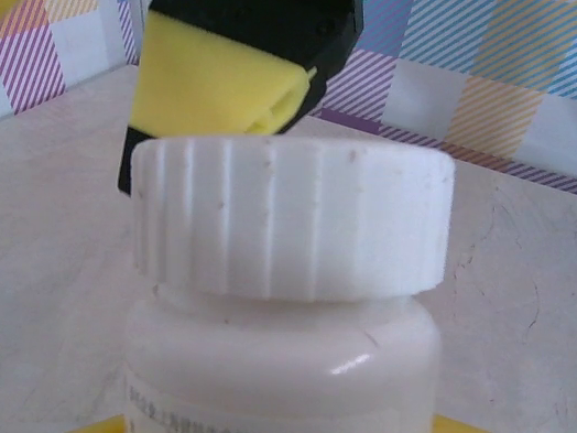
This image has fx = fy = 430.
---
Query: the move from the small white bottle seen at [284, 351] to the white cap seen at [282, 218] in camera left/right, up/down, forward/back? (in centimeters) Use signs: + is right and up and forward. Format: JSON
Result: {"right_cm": 0.0, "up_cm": 1.4, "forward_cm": -0.2}
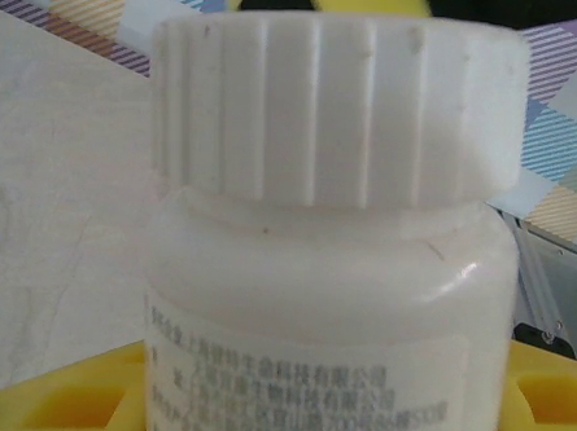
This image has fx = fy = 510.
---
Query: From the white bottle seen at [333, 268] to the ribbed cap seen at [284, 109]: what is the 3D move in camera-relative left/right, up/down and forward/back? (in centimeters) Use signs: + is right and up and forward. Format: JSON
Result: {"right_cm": -0.5, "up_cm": 1.6, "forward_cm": -0.2}
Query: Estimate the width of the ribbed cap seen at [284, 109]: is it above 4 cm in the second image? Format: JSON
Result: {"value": false}
